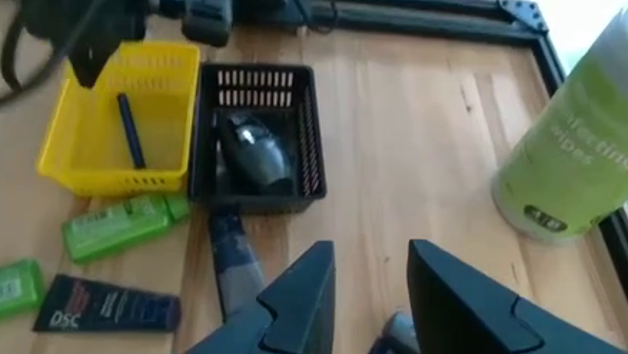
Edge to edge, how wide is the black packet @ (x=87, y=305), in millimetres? 36 millimetres
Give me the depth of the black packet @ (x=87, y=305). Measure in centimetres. 35 centimetres
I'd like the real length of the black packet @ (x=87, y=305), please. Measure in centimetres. 10 centimetres
